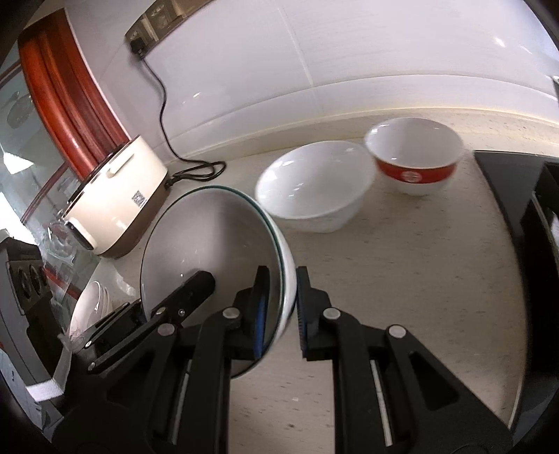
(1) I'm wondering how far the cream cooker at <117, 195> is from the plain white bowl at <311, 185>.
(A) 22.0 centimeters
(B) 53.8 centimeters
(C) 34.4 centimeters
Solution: (C)
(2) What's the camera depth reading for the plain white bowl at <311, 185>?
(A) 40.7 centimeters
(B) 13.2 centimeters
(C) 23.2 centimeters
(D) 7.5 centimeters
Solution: (C)
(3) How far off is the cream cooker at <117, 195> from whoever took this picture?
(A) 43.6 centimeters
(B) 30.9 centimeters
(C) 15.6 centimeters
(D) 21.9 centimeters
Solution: (B)
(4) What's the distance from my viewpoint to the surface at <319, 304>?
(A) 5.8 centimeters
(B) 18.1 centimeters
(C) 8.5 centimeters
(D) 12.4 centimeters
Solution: (C)
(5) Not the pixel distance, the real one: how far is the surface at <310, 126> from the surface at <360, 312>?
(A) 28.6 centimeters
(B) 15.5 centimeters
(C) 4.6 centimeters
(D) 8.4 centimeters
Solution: (A)
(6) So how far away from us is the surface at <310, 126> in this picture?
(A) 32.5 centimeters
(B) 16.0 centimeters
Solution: (A)
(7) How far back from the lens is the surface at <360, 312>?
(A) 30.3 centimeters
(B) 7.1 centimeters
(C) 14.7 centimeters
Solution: (C)
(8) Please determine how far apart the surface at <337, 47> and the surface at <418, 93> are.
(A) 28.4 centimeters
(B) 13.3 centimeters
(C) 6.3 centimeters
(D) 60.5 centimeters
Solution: (B)
